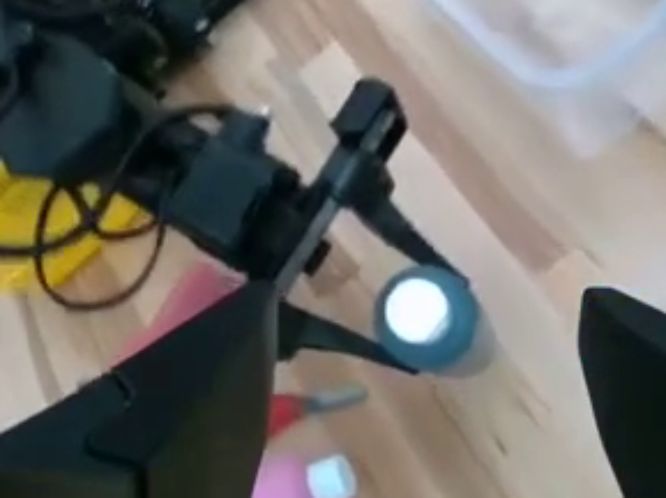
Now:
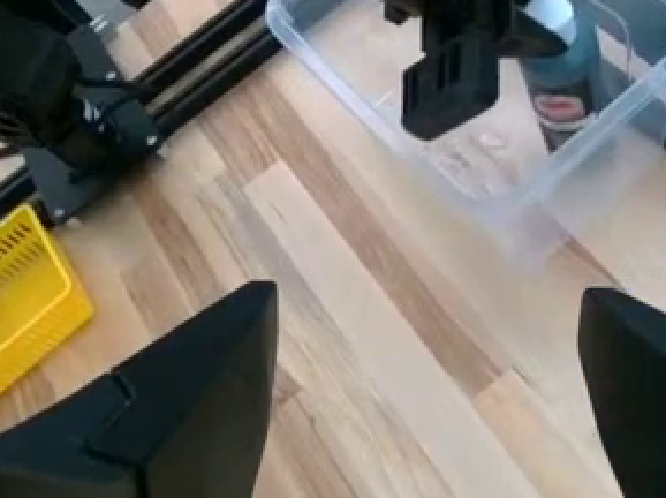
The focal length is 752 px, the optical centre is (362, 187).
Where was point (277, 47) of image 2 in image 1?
out of view
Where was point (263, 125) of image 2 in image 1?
[315, 7]
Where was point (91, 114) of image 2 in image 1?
[140, 0]
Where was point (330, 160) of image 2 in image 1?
[386, 41]
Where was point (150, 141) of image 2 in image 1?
[199, 28]
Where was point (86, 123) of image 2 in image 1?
[135, 10]
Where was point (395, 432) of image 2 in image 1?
hidden
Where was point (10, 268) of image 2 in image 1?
hidden
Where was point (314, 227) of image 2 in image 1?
hidden
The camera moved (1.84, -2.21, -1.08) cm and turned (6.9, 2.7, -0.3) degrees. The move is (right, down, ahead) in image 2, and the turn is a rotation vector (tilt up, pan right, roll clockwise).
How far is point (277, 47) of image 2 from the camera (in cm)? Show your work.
In image 1: out of view, so can't triangulate
Depth by eye ≈ 72.3 cm
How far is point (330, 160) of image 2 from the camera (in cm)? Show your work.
In image 1: (386, 41)
Lens distortion: small
With the camera's turn undone = (386, 41) rotated by (-6.9, -2.7, 0.3) degrees = (351, 133)
Disparity in y = 133 - 160 = -27 px
Pixels from centre = 133 - 187 = -54 px
Depth = (focal length * move down - pixels from centre * move ahead) / disparity = (752 * (-2.21) - (-54) * (-1.08)) / (-27) = (-1661.92 - 58.32) / (-27) = -1720.24 / (-27) = 63.7 cm
